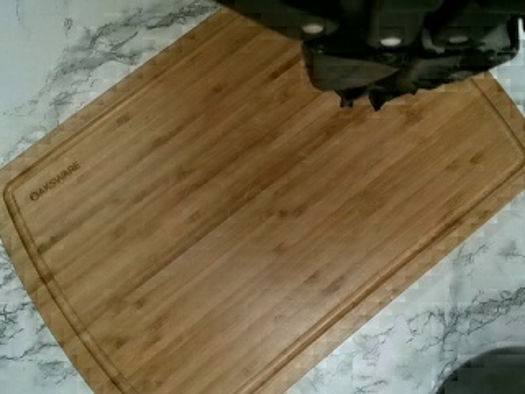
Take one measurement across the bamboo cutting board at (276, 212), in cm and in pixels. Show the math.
Physical size ≈ 29.2 cm
Endpoints: (160, 55), (360, 324)
Size in the image = √((360 − 160)² + (324 − 55)²) = 335 px
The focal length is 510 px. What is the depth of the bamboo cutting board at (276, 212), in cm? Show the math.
Depth = focal length × physical size / size in the image = 510 × 29.2 / 335 = 44.5 cm
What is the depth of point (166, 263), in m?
0.418
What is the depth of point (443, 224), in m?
0.420
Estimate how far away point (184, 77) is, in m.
0.454
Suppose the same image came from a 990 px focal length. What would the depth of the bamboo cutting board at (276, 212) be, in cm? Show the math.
Depth = focal length × physical size / size in the image = 990 × 29.2 / 335 = 86.3 cm
